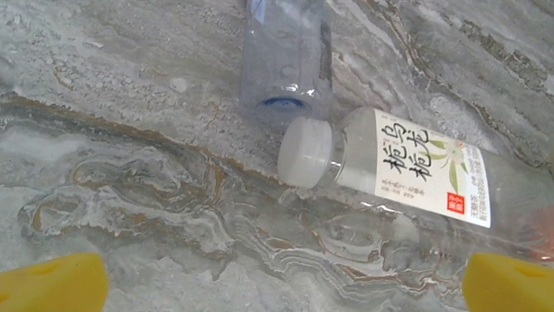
The white-label bottle at column 412, row 167 sits 206 millimetres from the camera.
Lining my fingers up with the blue-label bottle at column 288, row 19 takes a sideways move of 3 millimetres right.
To be aimed dead at the blue-label bottle at column 288, row 19, I should move in my camera view up.
Measured against the claw, the white-label bottle at column 412, row 167 lies right.
The approach-axis offset between the TCP and the blue-label bottle at column 288, row 19 is 152 millimetres.
